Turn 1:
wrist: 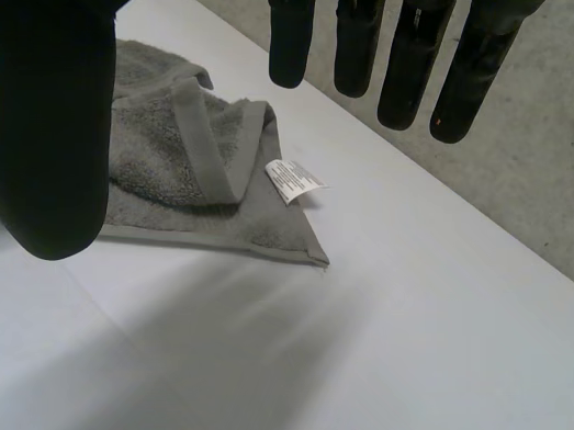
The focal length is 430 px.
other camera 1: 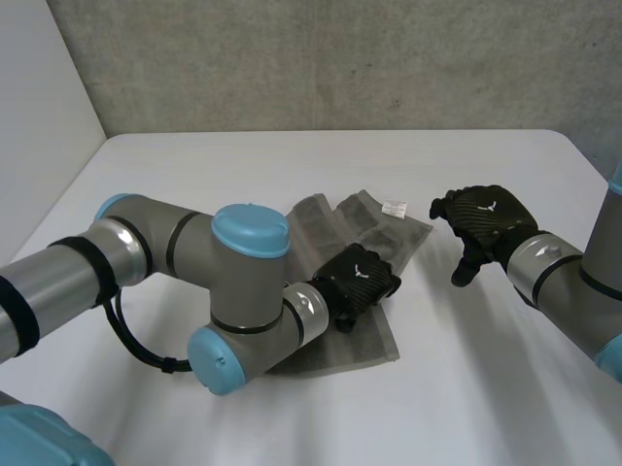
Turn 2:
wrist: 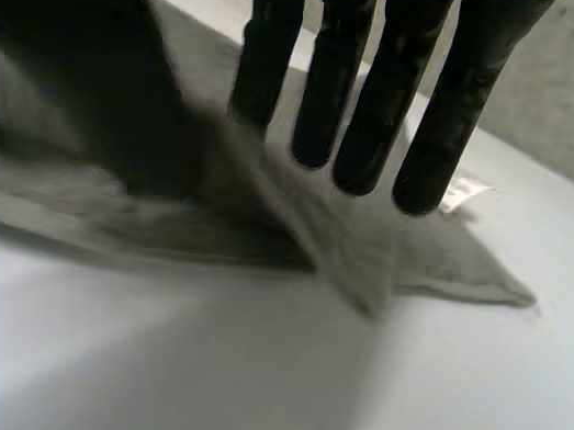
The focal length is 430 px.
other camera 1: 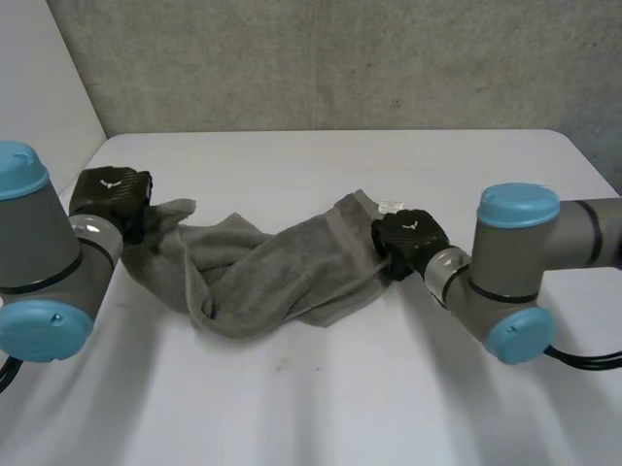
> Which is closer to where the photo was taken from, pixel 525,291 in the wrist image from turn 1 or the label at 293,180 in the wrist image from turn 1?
label at 293,180 in the wrist image from turn 1
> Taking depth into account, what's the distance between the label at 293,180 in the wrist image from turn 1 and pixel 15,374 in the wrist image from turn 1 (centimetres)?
23.1
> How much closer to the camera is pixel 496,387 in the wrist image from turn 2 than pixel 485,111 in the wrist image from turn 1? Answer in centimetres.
44.1
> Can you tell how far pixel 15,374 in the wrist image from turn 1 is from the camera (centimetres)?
15.4
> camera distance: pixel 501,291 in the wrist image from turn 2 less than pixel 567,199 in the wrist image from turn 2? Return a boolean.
true
